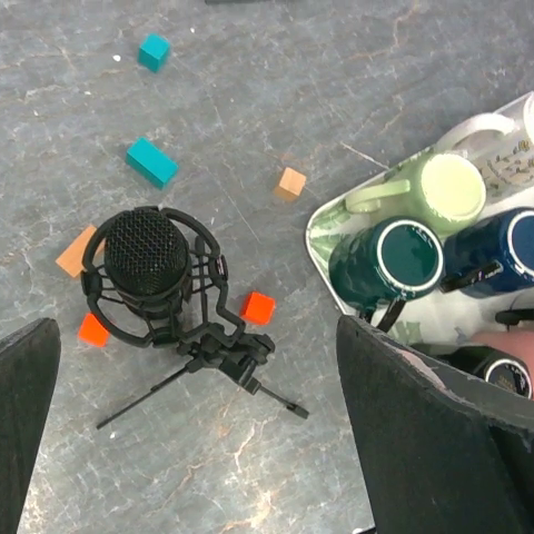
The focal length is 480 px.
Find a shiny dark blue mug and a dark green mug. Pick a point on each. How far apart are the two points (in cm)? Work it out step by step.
Shiny dark blue mug: at (504, 255), depth ≈ 47.6 cm
Dark green mug: at (386, 260), depth ≈ 44.8 cm
Offset in the image plane ≈ 13.0 cm
Depth offset = 47.6 − 44.8 = 2.8 cm
Distance = √(offset in the image plane² + depth offset²) = √(13.0² + 2.8²) = 13.3 cm
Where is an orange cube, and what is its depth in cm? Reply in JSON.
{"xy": [258, 303], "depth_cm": 48.2}
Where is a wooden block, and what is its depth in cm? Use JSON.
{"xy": [287, 189], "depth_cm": 51.5}
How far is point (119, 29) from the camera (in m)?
0.540
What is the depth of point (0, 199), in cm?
47.6
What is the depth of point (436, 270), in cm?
45.5
